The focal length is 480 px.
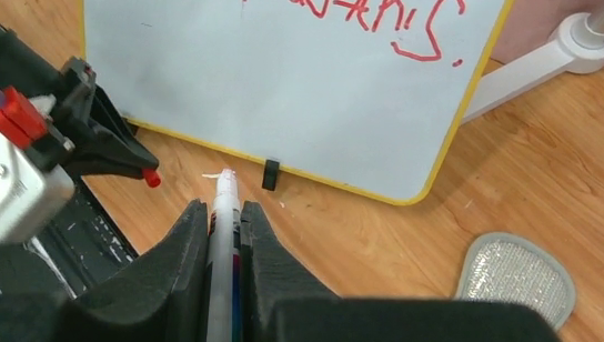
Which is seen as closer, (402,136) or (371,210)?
(402,136)

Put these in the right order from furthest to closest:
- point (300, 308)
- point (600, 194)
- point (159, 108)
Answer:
point (600, 194)
point (159, 108)
point (300, 308)

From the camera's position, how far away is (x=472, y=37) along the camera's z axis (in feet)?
1.17

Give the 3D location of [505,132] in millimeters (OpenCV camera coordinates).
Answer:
(202, -39, 502)

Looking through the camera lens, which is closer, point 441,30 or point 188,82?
point 441,30

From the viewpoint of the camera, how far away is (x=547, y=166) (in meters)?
0.49

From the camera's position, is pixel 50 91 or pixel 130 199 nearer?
pixel 50 91

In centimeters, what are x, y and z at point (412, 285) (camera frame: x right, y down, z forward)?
(9.8, 10.3, 45.0)

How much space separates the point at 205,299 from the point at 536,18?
0.53 meters

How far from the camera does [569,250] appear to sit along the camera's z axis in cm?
46.4

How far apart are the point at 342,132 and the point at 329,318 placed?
0.39m

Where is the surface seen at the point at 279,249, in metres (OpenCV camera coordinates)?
(-0.005, 0.017, 0.105)

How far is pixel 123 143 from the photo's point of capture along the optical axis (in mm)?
319

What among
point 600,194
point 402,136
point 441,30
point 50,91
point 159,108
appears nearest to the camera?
point 50,91

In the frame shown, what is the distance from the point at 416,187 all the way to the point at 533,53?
0.20 metres

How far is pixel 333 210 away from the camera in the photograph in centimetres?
47.2

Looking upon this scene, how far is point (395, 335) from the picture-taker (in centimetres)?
3.5

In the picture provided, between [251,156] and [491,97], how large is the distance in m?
0.24

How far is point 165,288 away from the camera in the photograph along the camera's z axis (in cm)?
8.1

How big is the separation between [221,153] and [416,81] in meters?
0.21

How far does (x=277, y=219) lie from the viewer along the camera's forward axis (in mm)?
467

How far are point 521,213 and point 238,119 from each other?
280mm

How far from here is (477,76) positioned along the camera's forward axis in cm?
37.2
